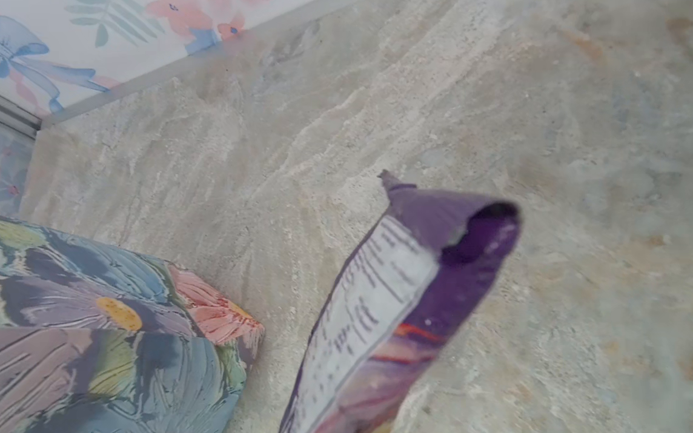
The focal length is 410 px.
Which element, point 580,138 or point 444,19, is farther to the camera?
point 444,19

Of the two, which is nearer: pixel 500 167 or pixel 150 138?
pixel 500 167

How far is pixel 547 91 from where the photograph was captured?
29.8cm

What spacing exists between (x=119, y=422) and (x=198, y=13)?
412 mm

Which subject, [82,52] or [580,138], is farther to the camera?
[82,52]

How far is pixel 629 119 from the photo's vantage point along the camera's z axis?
27.3 centimetres

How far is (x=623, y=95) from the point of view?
0.917ft

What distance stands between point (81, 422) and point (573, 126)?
1.041ft

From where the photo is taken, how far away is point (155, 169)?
1.449 feet

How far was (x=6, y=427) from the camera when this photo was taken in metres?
0.130

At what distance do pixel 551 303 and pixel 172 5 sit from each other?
449mm

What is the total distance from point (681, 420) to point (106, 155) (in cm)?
56.8

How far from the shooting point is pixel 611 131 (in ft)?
0.902

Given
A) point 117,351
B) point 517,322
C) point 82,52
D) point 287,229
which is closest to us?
point 117,351

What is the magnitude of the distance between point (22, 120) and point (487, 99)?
69.5 centimetres

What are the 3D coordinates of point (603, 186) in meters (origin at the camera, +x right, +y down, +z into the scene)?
(0.147, -0.014, 0.266)

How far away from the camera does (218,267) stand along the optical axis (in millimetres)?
361

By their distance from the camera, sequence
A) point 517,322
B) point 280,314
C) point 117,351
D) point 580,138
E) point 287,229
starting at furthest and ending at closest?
point 287,229, point 280,314, point 580,138, point 517,322, point 117,351

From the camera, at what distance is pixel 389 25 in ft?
1.213

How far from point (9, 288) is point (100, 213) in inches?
13.49

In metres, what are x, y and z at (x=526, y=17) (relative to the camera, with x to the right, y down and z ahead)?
(0.122, -0.128, 0.322)

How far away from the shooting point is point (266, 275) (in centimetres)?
33.8

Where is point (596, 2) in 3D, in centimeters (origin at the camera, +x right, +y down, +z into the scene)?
(15.8, -12.7, 30.5)
